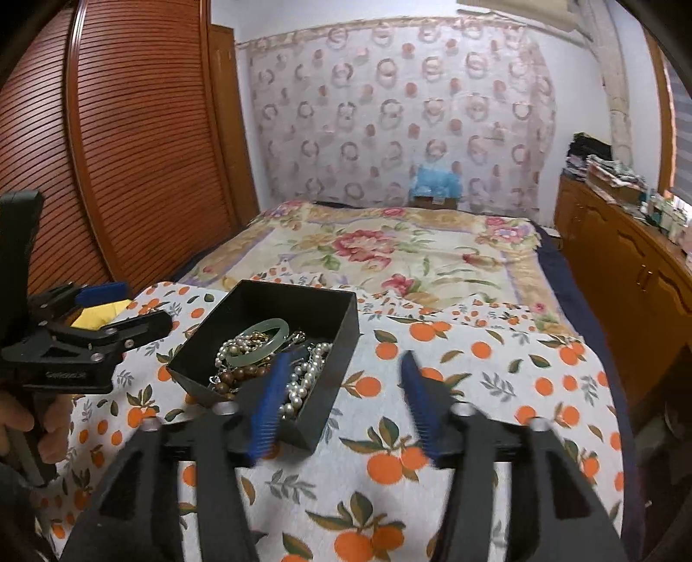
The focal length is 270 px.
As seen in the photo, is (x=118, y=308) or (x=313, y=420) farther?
(x=118, y=308)

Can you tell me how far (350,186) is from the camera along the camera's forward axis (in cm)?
198.1

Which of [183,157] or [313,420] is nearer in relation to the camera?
[313,420]

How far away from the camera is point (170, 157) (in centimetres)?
81.0

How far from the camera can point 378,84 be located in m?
1.45

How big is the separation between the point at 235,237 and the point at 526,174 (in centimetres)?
190.9

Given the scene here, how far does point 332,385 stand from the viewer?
0.646ft

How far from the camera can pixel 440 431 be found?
0.07m

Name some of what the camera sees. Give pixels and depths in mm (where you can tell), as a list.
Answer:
- orange-print cloth (475, 388): 201 mm
- slatted wooden door (129, 129)
- pale green bangle (269, 326)
- black open box (303, 294): 248 mm

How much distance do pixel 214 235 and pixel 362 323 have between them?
1138 millimetres

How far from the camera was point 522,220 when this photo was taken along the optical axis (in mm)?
1070

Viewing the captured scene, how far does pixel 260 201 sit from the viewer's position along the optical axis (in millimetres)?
2208

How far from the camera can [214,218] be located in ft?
3.75

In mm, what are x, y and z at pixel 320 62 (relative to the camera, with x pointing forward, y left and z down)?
(1414, 177, -1681)

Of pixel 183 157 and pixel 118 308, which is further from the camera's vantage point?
pixel 183 157

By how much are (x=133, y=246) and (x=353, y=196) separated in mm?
1639

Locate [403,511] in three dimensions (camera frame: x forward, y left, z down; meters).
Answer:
(0.130, -0.040, 0.148)

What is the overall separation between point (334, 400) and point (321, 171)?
2052 mm
